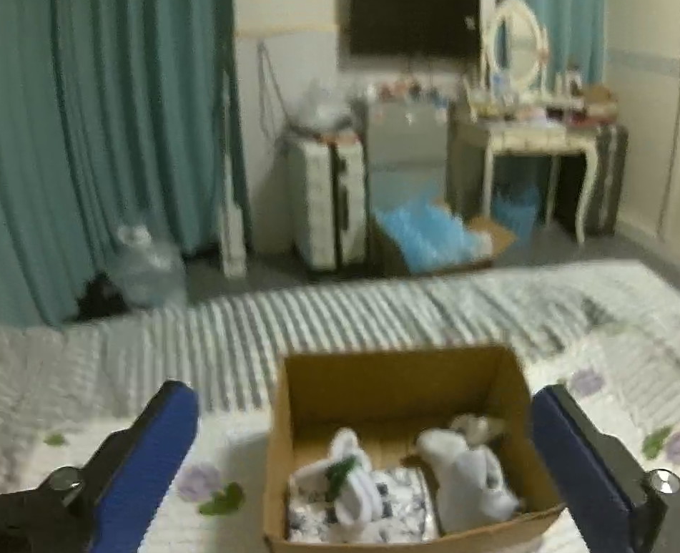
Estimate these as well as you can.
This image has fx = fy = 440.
**At what distance from the camera does the spot at pixel 525,20 appear? Reply in plain English.**
The depth is 6.6 ft.

**how far away is the spot at pixel 201,46 from the camera in this shot
Reply in plain English.**
It's roughly 6.2 ft from the lens.

**What distance is the spot at pixel 77,31 from the camera at? Reply in plain English.**
About 5.3 ft from the camera.

**Depth to the spot at pixel 179,190, please. Reply in plain English.**
Roughly 7.0 ft from the viewpoint.

**Out of the spot at pixel 304,207 and the spot at pixel 573,188, which one is the farther away? Reply in plain English.**
The spot at pixel 573,188 is more distant.

**How far does the camera sit from the spot at pixel 203,147? Reply in plain English.**
The camera is 6.9 ft from the spot at pixel 203,147.

**how far is the spot at pixel 304,207 from the spot at pixel 201,46 in real life
Reply in plain English.**
roughly 3.2 ft

**Work out how far the spot at pixel 203,147 is from the spot at pixel 77,31. Reply in plain English.**
That's roughly 3.0 ft.

